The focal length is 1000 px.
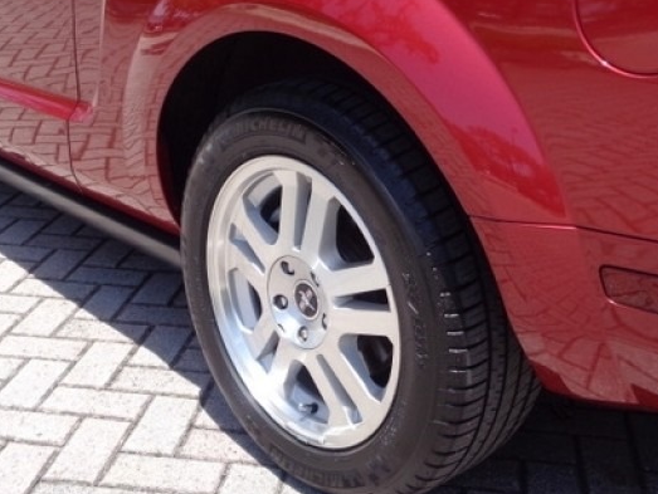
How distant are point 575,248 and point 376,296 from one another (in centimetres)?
57

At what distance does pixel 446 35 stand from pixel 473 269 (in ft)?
1.41

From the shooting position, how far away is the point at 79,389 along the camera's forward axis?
106 inches

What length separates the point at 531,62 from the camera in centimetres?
155

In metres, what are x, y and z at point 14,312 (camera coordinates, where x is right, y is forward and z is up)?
(-0.98, 3.12, -0.20)

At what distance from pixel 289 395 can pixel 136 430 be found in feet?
1.46

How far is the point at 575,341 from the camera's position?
1684mm

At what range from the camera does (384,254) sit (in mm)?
1891

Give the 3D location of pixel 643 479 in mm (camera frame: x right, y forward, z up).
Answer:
(724, 2302, -535)

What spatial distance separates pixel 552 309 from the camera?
168 cm

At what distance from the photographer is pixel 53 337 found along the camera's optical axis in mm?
2960

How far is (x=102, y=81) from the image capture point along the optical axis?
250 centimetres

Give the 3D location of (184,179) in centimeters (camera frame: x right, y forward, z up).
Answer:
(-37, 254, 17)

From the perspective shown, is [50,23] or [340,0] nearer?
[340,0]

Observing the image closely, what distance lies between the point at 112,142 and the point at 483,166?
1.21 metres

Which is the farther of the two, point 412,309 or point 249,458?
point 249,458

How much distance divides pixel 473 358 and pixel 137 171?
108cm

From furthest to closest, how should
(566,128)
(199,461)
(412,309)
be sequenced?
(199,461), (412,309), (566,128)

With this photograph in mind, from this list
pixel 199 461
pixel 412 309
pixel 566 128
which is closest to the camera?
pixel 566 128

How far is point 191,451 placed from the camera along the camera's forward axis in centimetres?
242

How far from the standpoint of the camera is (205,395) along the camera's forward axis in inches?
105

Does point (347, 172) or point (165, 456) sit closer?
point (347, 172)

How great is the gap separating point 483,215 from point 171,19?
35.2 inches
